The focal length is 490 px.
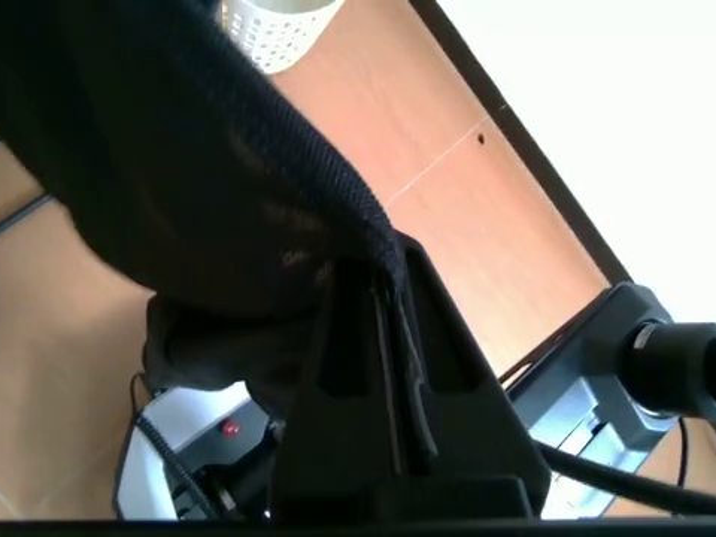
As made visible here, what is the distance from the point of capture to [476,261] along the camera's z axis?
151.2 centimetres

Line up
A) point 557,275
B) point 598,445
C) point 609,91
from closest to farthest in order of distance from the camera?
1. point 598,445
2. point 609,91
3. point 557,275

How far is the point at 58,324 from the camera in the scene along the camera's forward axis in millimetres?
1058

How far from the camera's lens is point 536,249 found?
5.270ft

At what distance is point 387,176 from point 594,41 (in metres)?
0.636

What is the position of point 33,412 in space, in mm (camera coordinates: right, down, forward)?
(-691, 307, 1009)

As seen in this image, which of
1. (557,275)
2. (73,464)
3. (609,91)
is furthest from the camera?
(557,275)

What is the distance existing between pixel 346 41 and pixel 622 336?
50.99 inches

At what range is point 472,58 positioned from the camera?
155.8 cm

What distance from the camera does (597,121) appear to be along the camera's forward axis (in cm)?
139.9

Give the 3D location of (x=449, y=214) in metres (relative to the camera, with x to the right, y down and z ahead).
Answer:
(0.279, -0.167, 1.507)

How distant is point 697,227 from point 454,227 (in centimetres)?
66.4

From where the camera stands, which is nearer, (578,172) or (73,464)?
(73,464)

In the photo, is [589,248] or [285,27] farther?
[589,248]

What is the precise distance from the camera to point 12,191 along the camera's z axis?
3.497 ft

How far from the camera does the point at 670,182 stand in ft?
4.454

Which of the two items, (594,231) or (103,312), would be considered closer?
(103,312)

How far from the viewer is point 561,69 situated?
1374 mm

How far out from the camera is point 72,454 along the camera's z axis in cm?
102.1

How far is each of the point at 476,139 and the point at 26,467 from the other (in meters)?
1.492

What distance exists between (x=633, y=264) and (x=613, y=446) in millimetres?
1367

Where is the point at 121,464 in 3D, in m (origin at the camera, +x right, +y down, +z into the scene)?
(-0.398, 0.331, 0.804)

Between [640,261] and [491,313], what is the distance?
538 mm
